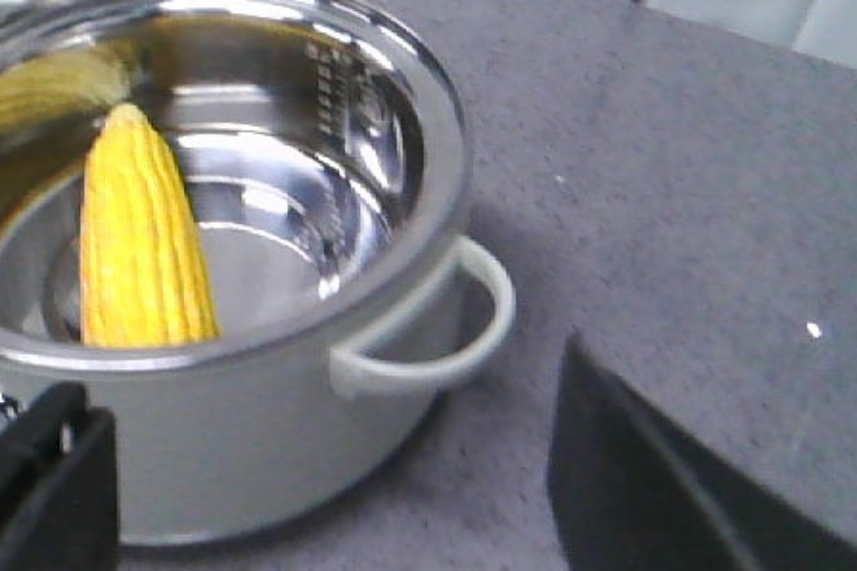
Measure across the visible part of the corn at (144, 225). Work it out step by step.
True size ≈ 4.7 cm
Endpoints: (81, 225), (194, 225)
Size in pixels = 194 - 81 = 113 px
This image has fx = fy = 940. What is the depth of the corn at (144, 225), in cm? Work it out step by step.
Depth = focal length × true size / size in pixels = 940 × 4.7 / 113 = 39.1 cm
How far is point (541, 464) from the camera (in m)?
0.411
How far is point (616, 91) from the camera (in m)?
0.598
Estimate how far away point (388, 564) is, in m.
0.380
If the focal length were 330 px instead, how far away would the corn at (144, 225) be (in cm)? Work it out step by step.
Depth = focal length × true size / size in pixels = 330 × 4.7 / 113 = 13.7 cm
